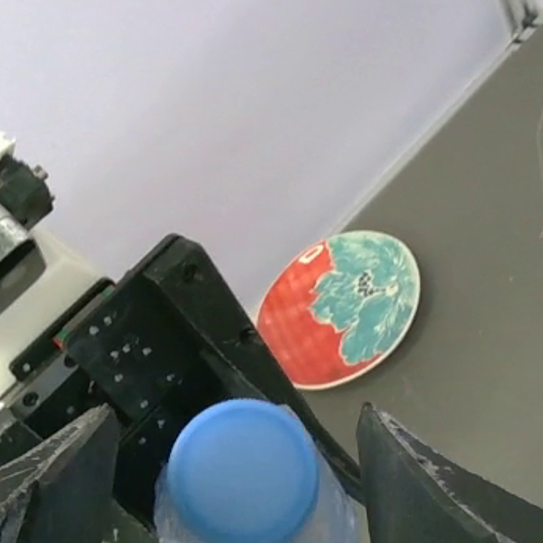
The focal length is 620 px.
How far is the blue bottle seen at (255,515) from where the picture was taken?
0.124 m.
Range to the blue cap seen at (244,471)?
0.126 m.
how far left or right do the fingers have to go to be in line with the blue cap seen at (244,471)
Right 0.002 m.
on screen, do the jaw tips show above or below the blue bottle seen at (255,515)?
Above.
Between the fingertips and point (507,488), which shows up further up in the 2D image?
The fingertips.
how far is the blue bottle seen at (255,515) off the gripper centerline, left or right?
Right 0.004 m.
